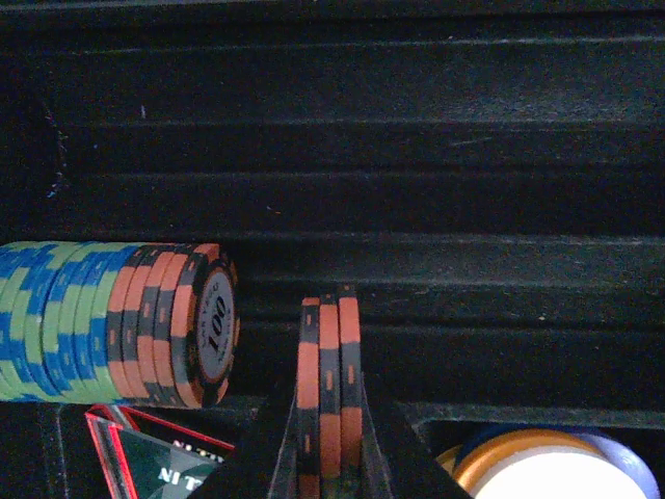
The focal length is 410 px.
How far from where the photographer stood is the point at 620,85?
0.315 ft

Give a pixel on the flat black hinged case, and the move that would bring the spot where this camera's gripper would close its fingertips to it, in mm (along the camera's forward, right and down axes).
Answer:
(416, 156), offset (12, 22, -59)

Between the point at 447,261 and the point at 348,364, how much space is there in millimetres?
49

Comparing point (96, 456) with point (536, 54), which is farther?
point (96, 456)

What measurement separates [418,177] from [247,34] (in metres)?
0.06

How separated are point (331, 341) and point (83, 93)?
0.09 m

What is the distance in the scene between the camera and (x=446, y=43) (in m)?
0.10

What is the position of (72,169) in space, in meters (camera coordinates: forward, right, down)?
(0.116, -0.074, -0.023)

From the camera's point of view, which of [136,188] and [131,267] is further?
[136,188]

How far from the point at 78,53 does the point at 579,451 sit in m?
0.16

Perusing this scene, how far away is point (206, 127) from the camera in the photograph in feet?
0.35

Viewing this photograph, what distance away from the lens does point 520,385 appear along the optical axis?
0.342ft

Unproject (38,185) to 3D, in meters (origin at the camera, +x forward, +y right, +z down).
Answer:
(0.116, -0.084, -0.019)

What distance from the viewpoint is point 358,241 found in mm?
99

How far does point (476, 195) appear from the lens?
0.10 m

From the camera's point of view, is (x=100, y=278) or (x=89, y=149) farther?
(x=89, y=149)

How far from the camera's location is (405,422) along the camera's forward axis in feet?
0.22

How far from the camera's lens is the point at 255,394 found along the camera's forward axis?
0.355 feet
